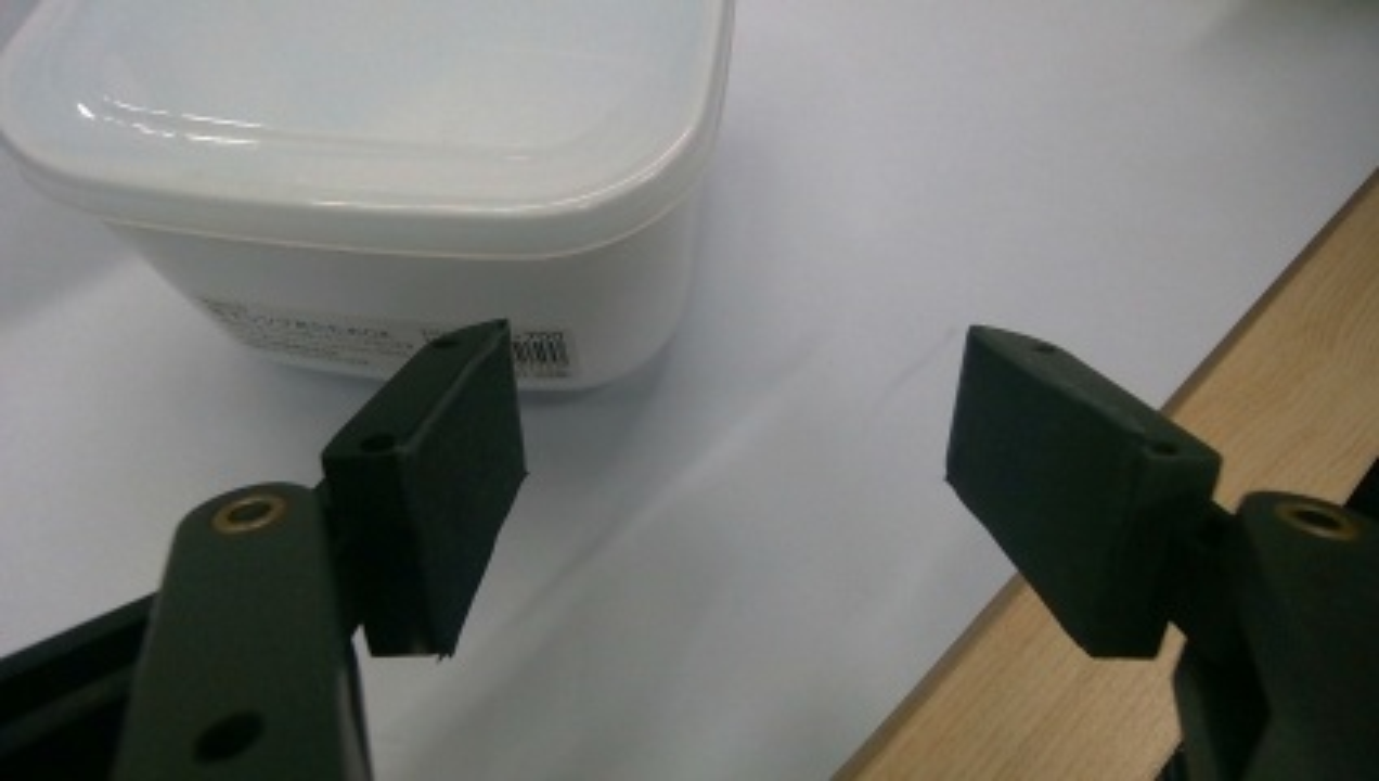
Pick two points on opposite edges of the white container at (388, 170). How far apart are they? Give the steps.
True span ≈ 9.4 cm
Edge pixels: (50, 193), (691, 193)
Apparent span = 691 - 50 = 641 px
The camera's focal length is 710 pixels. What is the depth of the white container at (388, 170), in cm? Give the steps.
Depth = focal length · true span / apparent span = 710 · 9.4 / 641 = 10.4 cm
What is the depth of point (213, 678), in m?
0.052
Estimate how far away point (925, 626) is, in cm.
13.5
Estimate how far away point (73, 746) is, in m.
0.060
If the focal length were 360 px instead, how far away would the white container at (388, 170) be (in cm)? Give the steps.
Depth = focal length · true span / apparent span = 360 · 9.4 / 641 = 5.3 cm
